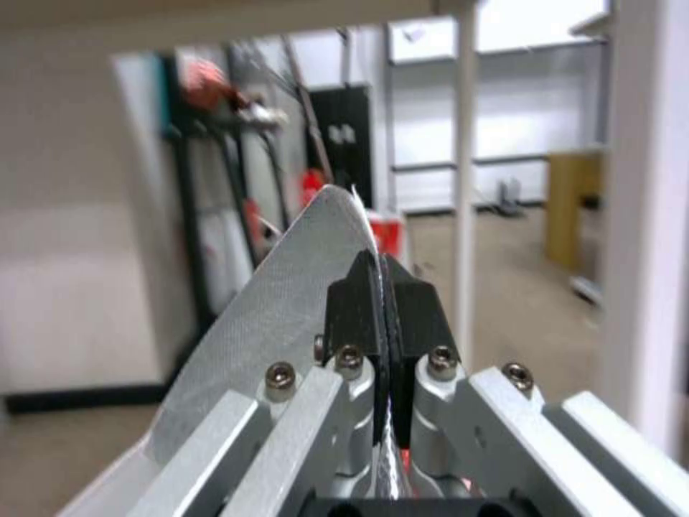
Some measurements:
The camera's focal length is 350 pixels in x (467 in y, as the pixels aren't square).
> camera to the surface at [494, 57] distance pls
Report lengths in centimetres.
Roughly 252.6 cm from the viewpoint.
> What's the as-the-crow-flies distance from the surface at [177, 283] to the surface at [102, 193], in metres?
Roughly 0.301 m in a straight line.
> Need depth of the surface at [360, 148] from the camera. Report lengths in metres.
That's 2.865 m.
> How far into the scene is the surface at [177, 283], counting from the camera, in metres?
About 1.121 m.
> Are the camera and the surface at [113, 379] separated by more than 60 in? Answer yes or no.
no
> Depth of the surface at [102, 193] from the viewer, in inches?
Around 35.6 in.
